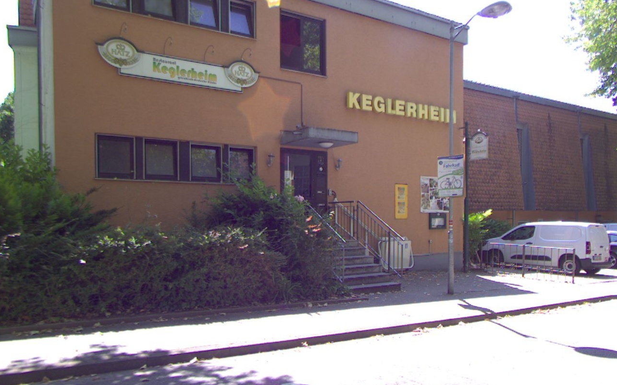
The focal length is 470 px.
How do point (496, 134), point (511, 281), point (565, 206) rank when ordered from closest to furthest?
point (511, 281) < point (496, 134) < point (565, 206)

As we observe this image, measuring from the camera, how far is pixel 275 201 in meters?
10.2

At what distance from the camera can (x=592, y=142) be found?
89.3 feet

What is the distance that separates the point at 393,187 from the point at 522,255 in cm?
712

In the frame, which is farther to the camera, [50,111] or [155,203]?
[155,203]

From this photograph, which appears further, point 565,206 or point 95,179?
point 565,206

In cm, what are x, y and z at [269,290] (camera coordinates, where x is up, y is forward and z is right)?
(-163, 811, -69)

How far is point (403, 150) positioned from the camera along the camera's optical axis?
14.7 m

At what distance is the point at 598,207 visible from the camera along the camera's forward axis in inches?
1052

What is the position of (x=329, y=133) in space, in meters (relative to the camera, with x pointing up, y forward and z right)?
(1.34, 11.46, 0.49)

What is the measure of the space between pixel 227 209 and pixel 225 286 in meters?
2.64

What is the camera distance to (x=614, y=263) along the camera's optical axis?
21.1 metres

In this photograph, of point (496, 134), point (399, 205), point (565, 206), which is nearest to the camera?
point (399, 205)

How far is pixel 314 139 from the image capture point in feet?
38.8

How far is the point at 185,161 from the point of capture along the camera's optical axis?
10780mm

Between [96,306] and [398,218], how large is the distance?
980cm

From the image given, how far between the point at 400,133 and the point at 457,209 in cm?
335

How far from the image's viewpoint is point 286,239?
932 cm

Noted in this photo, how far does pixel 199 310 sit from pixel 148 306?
2.55 feet

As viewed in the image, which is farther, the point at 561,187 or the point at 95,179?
the point at 561,187

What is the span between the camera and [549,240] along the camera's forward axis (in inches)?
686

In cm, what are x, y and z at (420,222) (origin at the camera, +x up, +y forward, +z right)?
(-90, 1499, 348)

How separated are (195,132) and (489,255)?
13.5m
